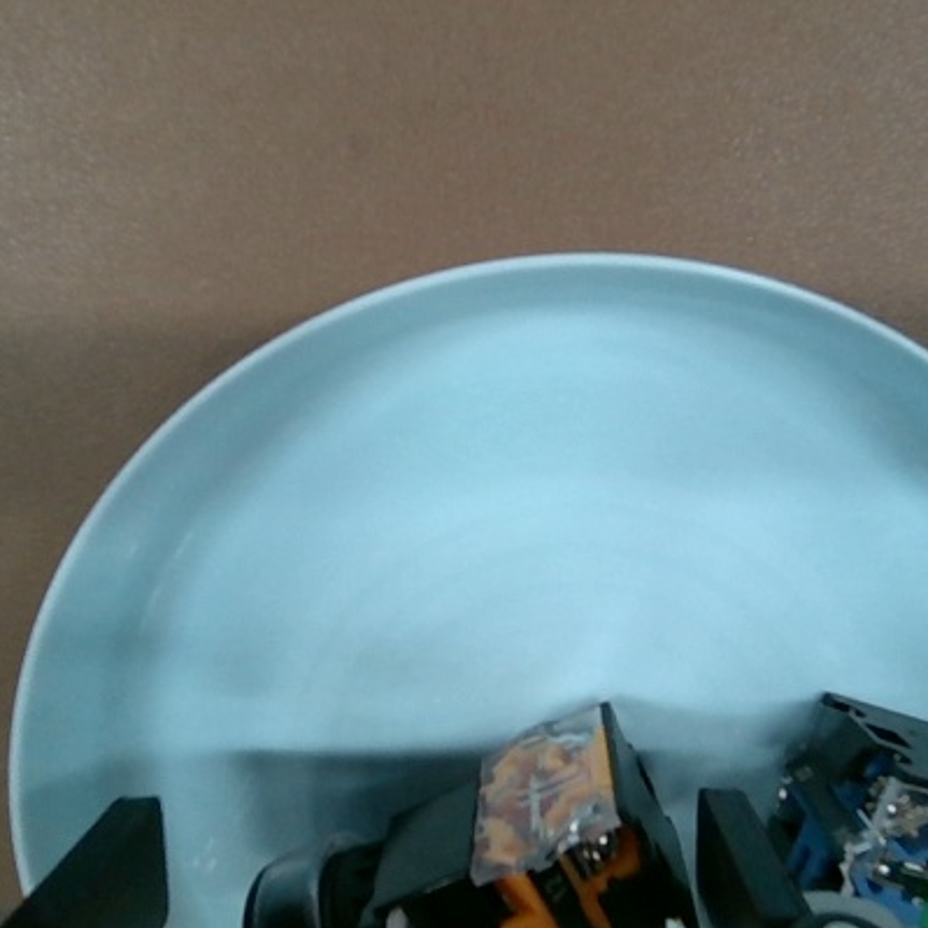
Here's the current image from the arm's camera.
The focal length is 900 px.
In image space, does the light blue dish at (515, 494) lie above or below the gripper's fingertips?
above
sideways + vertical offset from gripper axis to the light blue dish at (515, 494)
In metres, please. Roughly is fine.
right 0.01, up 0.06
